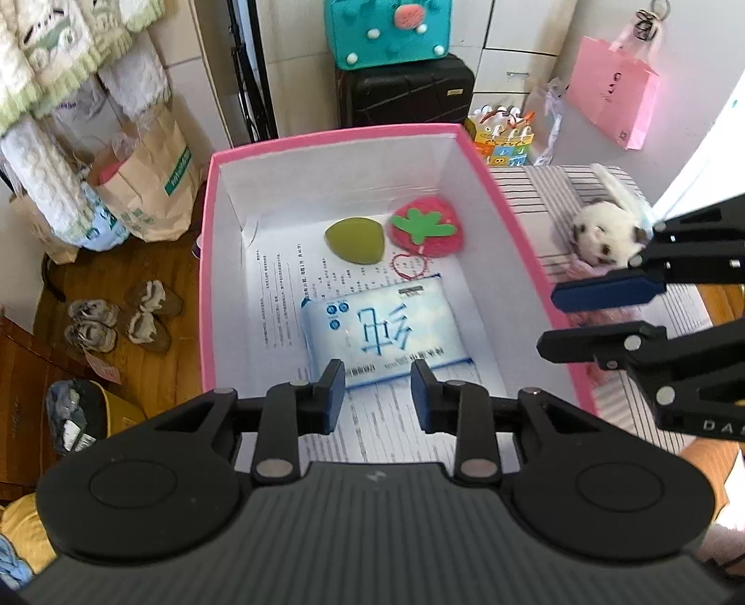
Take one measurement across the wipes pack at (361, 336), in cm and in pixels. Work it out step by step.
Actual size ~ 12.4 cm
Endpoints: (307, 347), (453, 319)
Size in the image = sqrt((453 - 307)**2 + (347 - 319)**2) = 149 px
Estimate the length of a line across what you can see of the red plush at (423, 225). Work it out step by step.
Actual size ~ 5.6 cm
Endpoints: (415, 200), (433, 256)
Size in the image = sqrt((433 - 415)**2 + (256 - 200)**2) = 59 px
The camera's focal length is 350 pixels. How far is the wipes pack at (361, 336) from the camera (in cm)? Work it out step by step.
Distance = focal length * actual size / size in the image = 350 * 12.4 / 149 = 29.1 cm
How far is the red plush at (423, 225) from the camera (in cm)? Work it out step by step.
Distance = focal length * actual size / size in the image = 350 * 5.6 / 59 = 33.2 cm
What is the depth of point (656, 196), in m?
0.743
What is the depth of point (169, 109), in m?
0.866
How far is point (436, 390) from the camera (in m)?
0.111
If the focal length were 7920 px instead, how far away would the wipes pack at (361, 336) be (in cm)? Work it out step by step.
Distance = focal length * actual size / size in the image = 7920 * 12.4 / 149 = 659.1 cm
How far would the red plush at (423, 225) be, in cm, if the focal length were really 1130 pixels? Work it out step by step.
Distance = focal length * actual size / size in the image = 1130 * 5.6 / 59 = 107.3 cm
